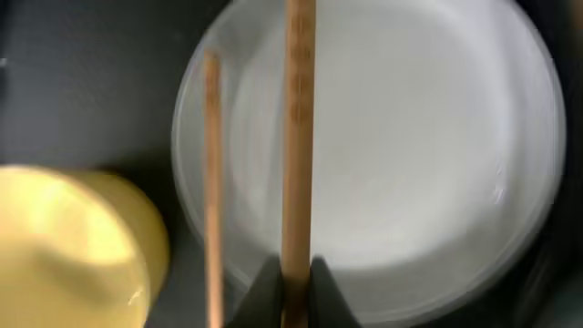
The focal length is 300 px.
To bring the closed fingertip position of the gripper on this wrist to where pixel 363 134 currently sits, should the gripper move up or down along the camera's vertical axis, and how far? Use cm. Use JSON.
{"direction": "up", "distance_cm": 5.0}

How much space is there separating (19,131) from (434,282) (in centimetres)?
26.6

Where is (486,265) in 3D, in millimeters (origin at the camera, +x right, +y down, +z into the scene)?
(102, 53, 151)

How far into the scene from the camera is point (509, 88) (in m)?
0.142

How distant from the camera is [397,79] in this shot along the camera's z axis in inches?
6.02

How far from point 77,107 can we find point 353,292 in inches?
7.84

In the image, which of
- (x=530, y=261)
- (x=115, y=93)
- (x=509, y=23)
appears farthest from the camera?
(x=115, y=93)

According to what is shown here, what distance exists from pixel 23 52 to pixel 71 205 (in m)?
0.096

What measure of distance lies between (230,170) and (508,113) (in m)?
0.150

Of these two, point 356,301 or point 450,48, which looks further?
point 356,301

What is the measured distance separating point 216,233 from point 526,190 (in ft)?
0.515

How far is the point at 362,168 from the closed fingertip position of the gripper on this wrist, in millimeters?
87

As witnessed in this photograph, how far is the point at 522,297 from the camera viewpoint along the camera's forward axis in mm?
152

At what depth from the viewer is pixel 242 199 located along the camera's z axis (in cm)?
17.6

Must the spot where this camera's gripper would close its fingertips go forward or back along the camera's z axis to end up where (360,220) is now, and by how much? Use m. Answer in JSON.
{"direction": "forward", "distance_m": 0.076}

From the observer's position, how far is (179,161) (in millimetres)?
154

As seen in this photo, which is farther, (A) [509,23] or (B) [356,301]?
(B) [356,301]

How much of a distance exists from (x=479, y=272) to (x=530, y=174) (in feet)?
0.183

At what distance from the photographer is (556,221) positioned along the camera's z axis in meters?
0.144

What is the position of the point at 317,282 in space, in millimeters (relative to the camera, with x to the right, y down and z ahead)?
(7, 30, 75)

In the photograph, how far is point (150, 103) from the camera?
174mm

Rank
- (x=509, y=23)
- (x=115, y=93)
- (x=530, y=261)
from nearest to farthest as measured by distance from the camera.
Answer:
(x=509, y=23)
(x=530, y=261)
(x=115, y=93)

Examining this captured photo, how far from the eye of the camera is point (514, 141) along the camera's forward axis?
5.80 inches

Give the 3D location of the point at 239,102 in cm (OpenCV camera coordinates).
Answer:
(-2.8, -3.4, 16.4)

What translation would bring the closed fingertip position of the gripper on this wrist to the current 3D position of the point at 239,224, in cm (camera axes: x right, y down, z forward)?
(-3.0, 0.2, 8.2)

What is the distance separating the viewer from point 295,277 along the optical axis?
82 mm

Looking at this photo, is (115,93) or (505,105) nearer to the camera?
(505,105)
